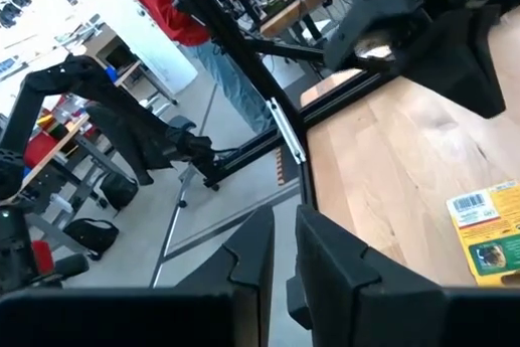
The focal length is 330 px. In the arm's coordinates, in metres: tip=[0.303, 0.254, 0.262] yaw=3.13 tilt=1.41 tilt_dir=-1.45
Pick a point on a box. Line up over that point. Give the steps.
Box: at (516, 255)
Going straight down, the gripper lands: below the image
Offset right in the image ~ 0.080 m
Offset up in the image ~ 0.119 m
Image right, in the arm's axes = (cos(yaw), sin(yaw)) = (cos(3.13), sin(3.13)) = (-1.000, 0.012)
Image up, in the arm's axes = (-sin(yaw), cos(yaw)) = (-0.012, -1.000)
Move = offset right * image right + offset up * image up = 0.080 * (-1.000, 0.012) + 0.119 * (-0.012, -1.000) = (-0.081, -0.118) m
Target = tip + move = (0.303, 0.254) + (-0.081, -0.118) = (0.222, 0.136) m
Distance to move = sqrt((-0.081)**2 + (-0.118)**2) = 0.143 m
Already lined up (within 0.02 m)? 0.143 >= 0.02, so no
